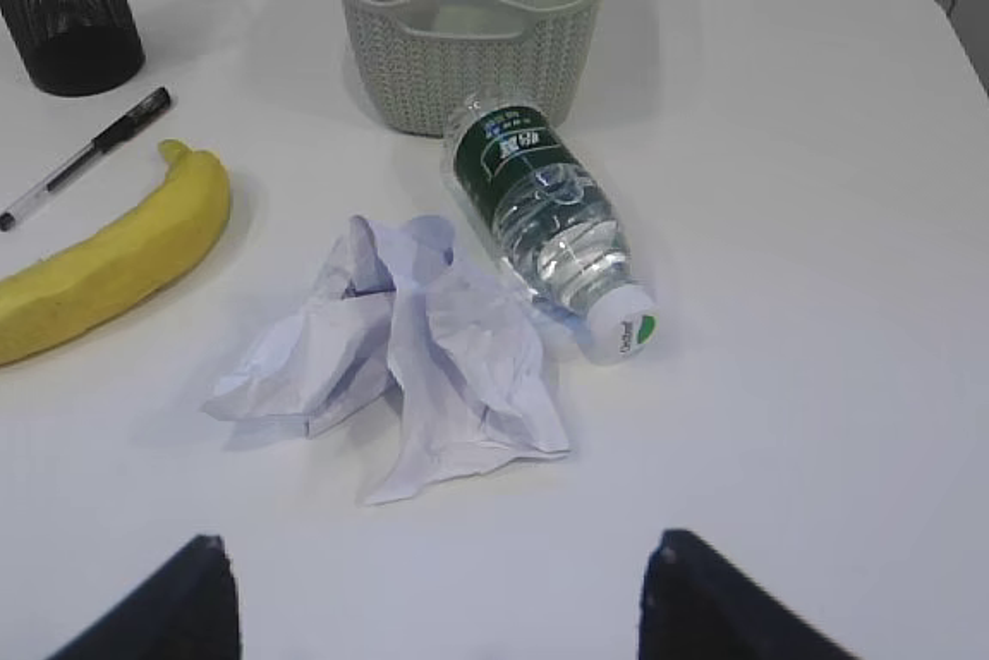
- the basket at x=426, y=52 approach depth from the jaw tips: 41.0 cm
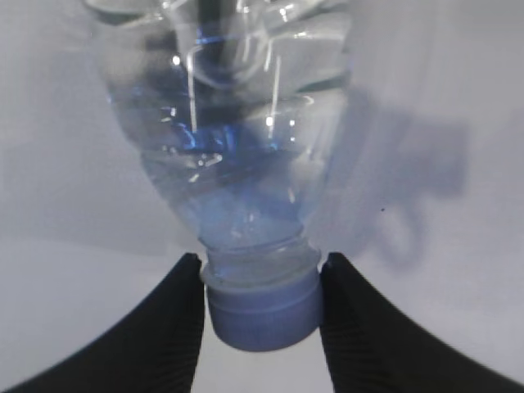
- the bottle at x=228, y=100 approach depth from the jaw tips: 2.5 cm
